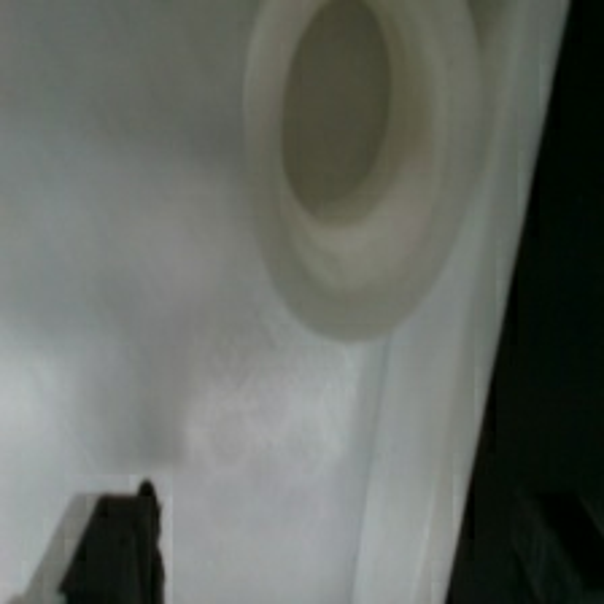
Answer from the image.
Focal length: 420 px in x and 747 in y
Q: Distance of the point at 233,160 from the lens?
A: I'd say 88 millimeters.
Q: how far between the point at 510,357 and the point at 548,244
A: 17 millimeters
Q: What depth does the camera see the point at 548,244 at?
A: 95 millimeters, roughly.
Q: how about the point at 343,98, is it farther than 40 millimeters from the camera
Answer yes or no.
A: Yes
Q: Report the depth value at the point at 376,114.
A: It's roughly 89 millimeters from the lens.
